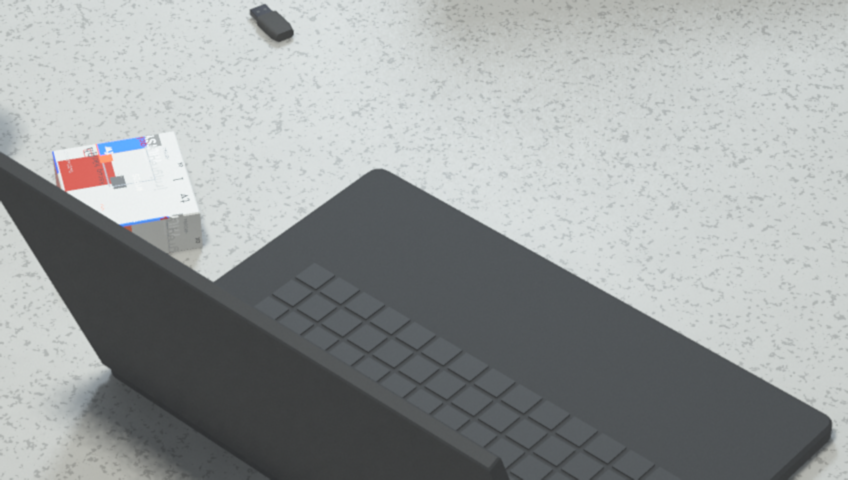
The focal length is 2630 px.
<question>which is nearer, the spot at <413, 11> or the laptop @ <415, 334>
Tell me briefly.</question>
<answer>Looks like the laptop @ <415, 334>.</answer>
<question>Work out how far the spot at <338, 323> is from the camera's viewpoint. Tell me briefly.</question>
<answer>About 1.46 m.</answer>
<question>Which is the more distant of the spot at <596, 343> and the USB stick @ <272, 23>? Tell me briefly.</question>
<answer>The USB stick @ <272, 23>, it's more distant.</answer>
